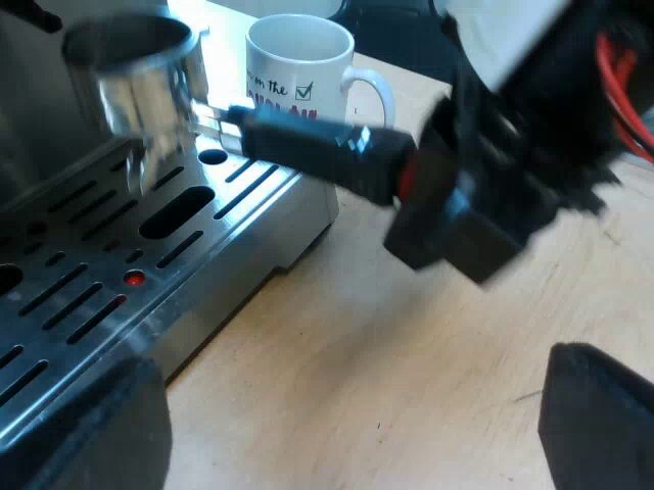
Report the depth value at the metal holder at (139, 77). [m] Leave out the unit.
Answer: 0.267
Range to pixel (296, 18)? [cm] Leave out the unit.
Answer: 49.5
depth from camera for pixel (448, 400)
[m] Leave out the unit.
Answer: 0.356
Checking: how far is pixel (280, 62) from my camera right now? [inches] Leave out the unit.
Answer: 17.2
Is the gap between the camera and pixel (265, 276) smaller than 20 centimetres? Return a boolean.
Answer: false
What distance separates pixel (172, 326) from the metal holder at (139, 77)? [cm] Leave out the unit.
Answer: 12.1
